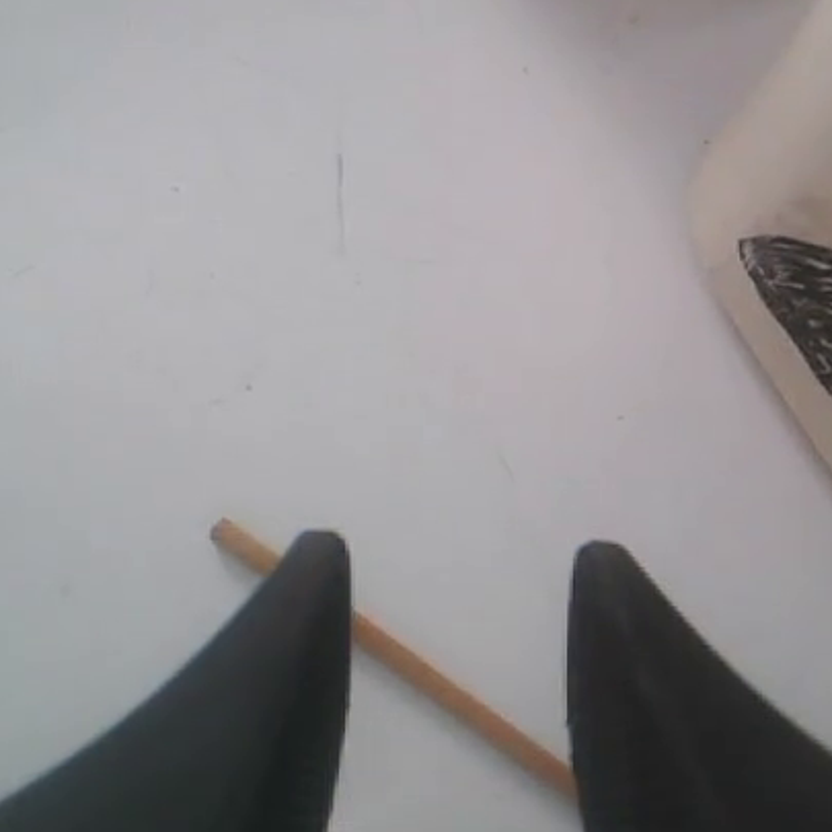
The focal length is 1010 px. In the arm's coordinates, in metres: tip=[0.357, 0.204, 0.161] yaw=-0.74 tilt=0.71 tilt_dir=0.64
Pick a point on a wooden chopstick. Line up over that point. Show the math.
Wooden chopstick: at (231, 537)
Going straight down, the gripper lands at: (366, 683)
Offset right in the image: about -0.039 m
Offset up in the image: about 0.036 m
Image right, in the arm's axes = (cos(yaw), sin(yaw)) = (cos(-0.74), sin(-0.74)) = (0.738, -0.674)
Image up, in the arm's axes = (-sin(yaw), cos(yaw)) = (0.674, 0.738)
Move = offset right * image right + offset up * image up = -0.039 * (0.738, -0.674) + 0.036 * (0.674, 0.738) = (-0.005, 0.053) m
Goal = tip + move = (0.357, 0.204) + (-0.005, 0.053) = (0.352, 0.257) m
Distance to move = sqrt((-0.005)^2 + 0.053^2) = 0.053 m
Lined up to begin with (within 0.02 m)? 0.053 >= 0.02, so no
